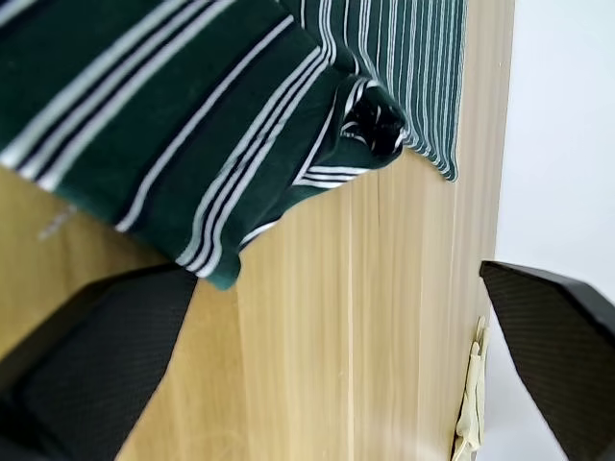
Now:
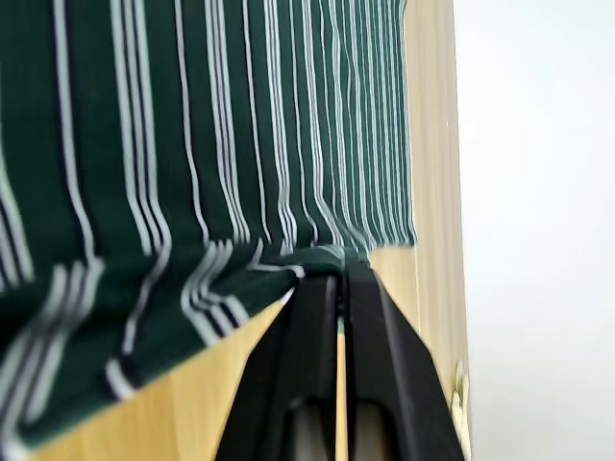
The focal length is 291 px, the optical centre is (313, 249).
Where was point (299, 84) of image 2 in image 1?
out of view
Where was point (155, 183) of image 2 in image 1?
out of view
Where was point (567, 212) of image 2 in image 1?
out of view
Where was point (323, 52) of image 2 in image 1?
out of view
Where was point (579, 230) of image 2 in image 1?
out of view
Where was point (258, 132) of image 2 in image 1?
out of view
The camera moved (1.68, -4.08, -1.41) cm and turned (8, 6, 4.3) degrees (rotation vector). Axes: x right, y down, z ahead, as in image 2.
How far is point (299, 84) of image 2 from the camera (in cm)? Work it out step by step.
Same point in image 1: out of view, so can't triangulate
Depth by eye ≈ 16.7 cm
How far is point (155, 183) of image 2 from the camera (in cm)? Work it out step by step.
Same point in image 1: out of view, so can't triangulate
Depth by eye ≈ 10.2 cm
